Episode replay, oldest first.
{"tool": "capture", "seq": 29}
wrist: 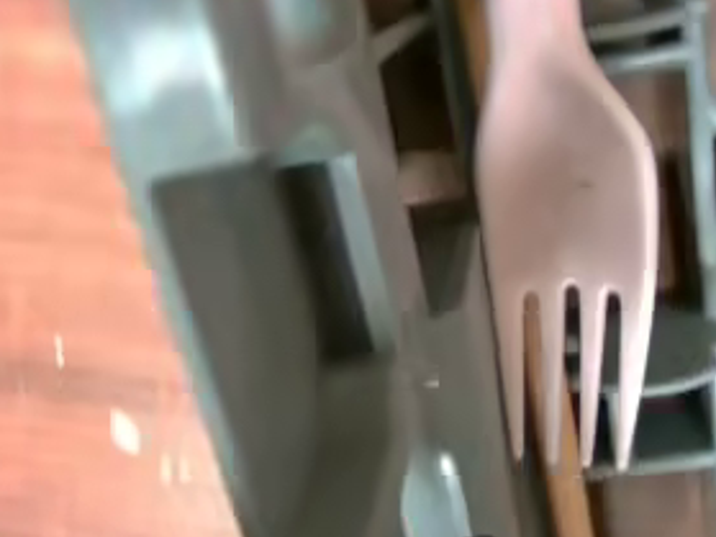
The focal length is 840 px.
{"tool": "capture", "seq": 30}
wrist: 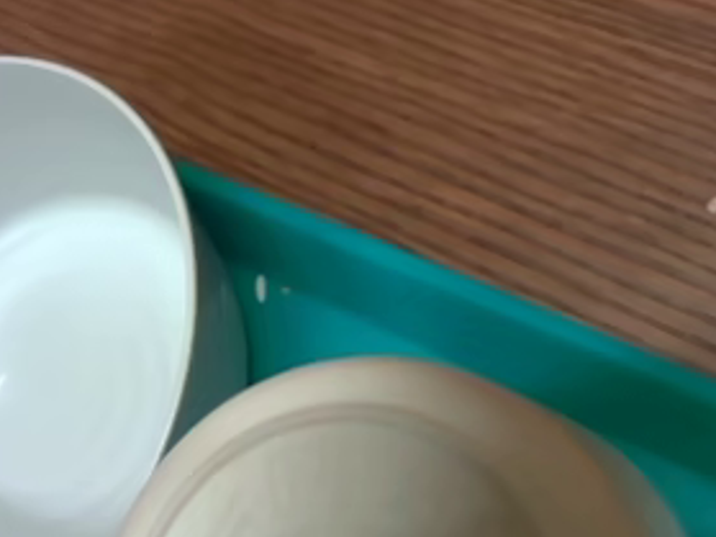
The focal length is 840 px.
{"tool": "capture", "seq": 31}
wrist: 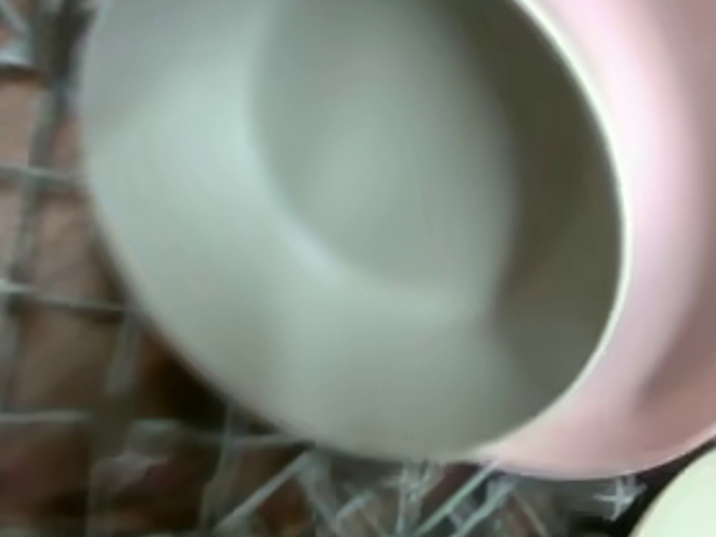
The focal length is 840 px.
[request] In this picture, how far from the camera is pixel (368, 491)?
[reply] 30.8 cm
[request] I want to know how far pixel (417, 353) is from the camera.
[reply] 21.1 cm
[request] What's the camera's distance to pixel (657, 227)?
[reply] 17.4 cm
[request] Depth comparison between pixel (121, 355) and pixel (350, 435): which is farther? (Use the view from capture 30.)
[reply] Pixel (121, 355)
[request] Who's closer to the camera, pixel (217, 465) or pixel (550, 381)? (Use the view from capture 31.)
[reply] Pixel (550, 381)
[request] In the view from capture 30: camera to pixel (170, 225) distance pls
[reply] 18.9 cm
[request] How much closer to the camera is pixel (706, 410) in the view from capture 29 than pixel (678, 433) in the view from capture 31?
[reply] 4.5 cm
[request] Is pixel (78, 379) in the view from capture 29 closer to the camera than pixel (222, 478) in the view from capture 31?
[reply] Yes
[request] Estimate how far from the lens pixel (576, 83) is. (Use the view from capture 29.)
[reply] 12.2 cm
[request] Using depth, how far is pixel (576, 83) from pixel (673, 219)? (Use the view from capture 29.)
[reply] 3.6 cm
